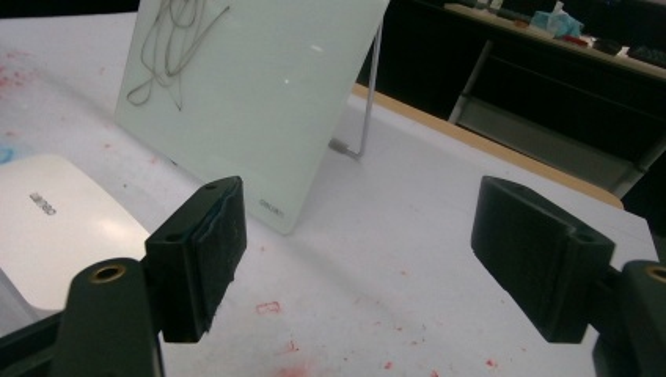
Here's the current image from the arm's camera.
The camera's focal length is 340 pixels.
[request] Is the surface at x=515, y=109 nearer to the camera than the surface at x=208, y=150, or the other way round?
[reply] The nearer one is the surface at x=208, y=150.
[request] the depth at the surface at x=258, y=85? Report lengths in centimeters. Round it.
[reply] The depth is 25 cm.
[request] Where along the depth axis is the surface at x=534, y=234, counting from the camera? Report lengths in centimeters. Round it.
[reply] It's 8 cm away.
